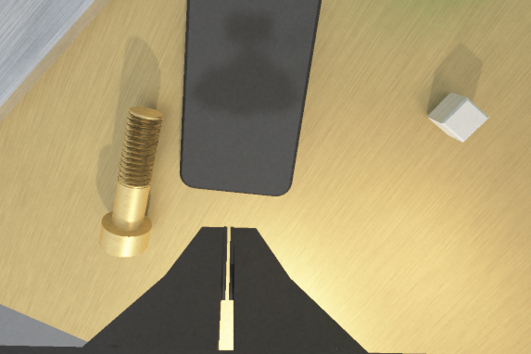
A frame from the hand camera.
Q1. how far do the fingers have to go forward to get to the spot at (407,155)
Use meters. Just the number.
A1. 0.108

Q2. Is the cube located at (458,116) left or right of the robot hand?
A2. right

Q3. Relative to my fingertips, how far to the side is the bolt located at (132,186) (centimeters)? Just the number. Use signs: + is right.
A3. -5.7

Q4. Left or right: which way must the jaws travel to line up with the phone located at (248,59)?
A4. right

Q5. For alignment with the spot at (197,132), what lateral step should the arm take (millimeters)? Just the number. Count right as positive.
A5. -20

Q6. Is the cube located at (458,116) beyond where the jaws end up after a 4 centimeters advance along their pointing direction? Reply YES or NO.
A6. YES

